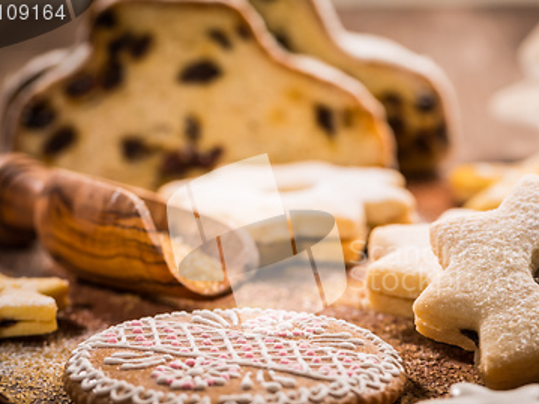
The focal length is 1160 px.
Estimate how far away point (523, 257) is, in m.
0.25
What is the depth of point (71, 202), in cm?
31.0
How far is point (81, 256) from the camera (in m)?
0.31
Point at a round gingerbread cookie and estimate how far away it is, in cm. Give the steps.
Location: (233, 371)
Edge pixels: (65, 377), (401, 368)
Span in pixels = √((401 - 65)² + (377 - 368)²) = 336 px
True span ≈ 6.9 cm
Depth = focal length × true span / span in pixels = 1160 × 6.9 / 336 = 23.8 cm
